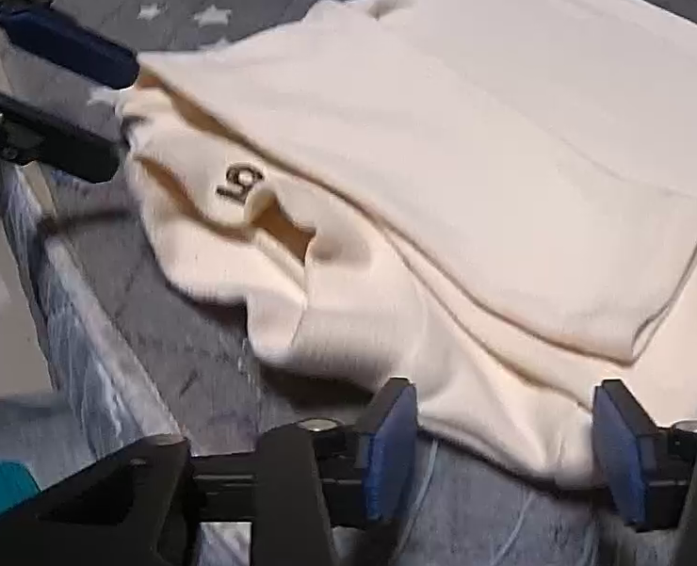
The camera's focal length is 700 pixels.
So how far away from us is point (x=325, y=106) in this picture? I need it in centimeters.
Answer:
26.3 centimeters
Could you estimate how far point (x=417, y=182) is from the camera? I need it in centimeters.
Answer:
23.2 centimeters
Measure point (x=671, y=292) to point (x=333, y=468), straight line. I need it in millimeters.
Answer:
143 millimeters
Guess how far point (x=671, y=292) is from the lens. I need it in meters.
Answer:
0.196 meters
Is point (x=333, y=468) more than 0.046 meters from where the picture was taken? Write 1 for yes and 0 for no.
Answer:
1
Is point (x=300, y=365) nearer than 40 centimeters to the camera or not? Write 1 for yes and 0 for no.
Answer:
1
